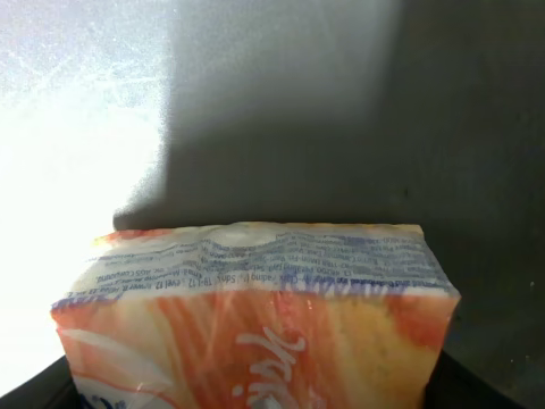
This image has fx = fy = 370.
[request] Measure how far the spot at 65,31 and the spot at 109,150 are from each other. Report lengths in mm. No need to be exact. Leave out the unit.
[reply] 25
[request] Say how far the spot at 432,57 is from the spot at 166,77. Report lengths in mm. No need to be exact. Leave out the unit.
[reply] 54
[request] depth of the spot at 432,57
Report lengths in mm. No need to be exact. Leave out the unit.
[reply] 73
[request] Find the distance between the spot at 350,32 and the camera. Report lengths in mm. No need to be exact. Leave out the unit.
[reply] 72
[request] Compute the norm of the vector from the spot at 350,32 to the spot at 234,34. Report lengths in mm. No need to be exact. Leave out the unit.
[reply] 23
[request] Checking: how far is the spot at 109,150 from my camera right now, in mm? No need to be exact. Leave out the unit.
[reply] 81
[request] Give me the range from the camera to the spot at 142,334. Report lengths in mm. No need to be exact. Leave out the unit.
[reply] 60
